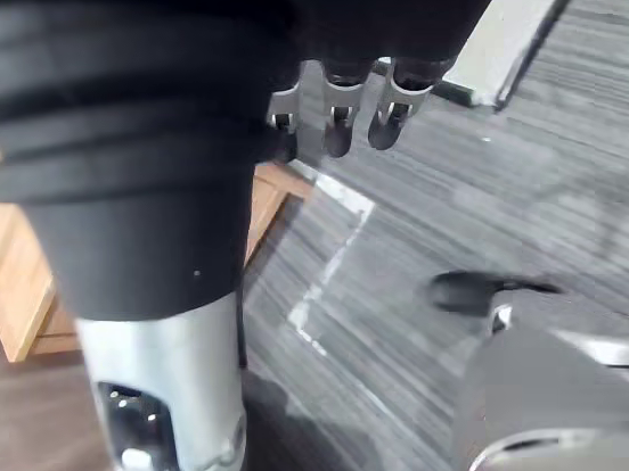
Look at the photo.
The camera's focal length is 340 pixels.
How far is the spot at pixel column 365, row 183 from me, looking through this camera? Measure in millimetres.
Roughly 713 millimetres.
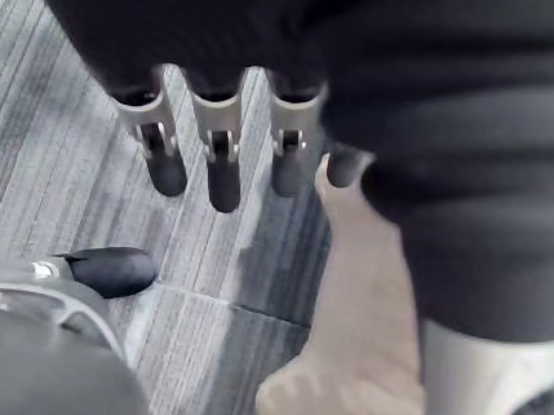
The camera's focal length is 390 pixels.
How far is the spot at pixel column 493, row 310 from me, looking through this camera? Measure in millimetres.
Roughly 60 millimetres.
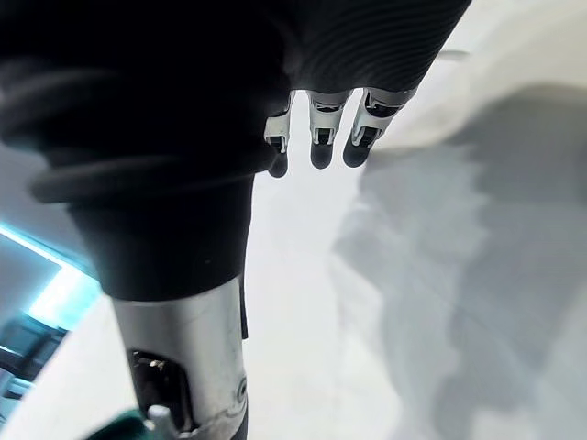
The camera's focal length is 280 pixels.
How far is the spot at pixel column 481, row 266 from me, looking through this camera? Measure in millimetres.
Roughly 133 millimetres.
